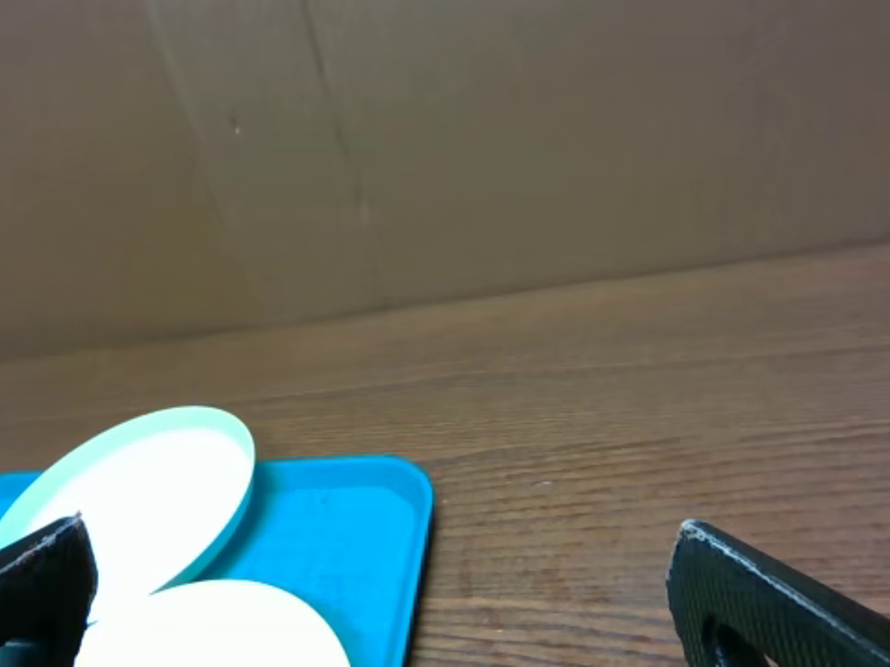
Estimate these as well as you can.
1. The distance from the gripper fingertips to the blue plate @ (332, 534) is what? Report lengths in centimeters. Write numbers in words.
Twenty-nine centimetres.
